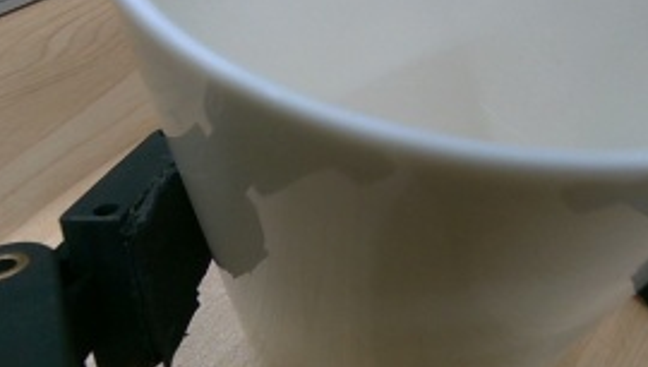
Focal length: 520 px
depth of point (58, 121)
Report lengths in cm. Format: JSON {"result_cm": 17.2}
For point (20, 257) and point (66, 46), which is farther from the camera? Format: JSON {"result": "point (66, 46)"}
what is distance of point (166, 188) to the camera
Report lengths in cm. Format: JSON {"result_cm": 8.0}
Where along the depth axis is point (114, 121), counting from the camera in cm? Format: JSON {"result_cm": 17.3}
What's the depth to point (414, 34) in cm? Format: JSON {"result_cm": 10.4}
Point (20, 257) from point (58, 80), distance in cm? Format: JSON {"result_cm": 12.9}
How far do you reckon point (414, 34) is from point (166, 188) in cm? Format: JSON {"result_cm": 5.7}
